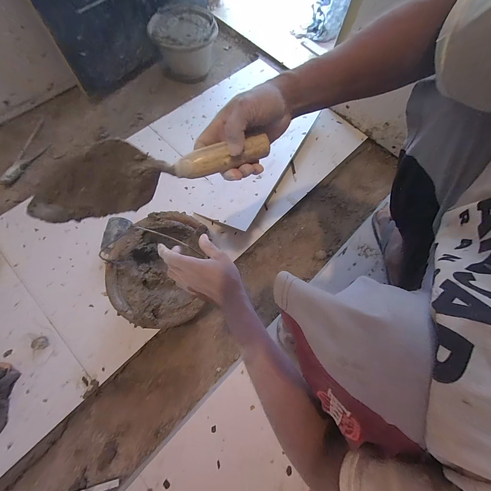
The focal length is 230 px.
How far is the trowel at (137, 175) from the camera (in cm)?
29.0
